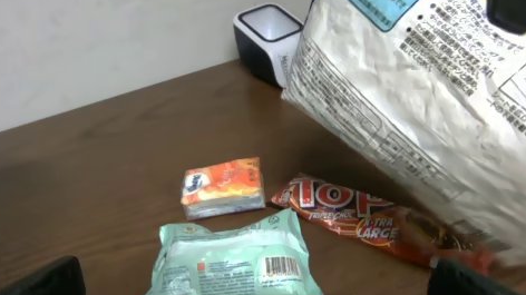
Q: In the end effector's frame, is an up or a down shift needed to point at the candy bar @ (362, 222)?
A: Go down.
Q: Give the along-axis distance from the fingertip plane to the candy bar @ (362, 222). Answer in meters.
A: 0.167 meters in the pointing direction.
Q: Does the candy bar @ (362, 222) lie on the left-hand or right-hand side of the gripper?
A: My answer: right.
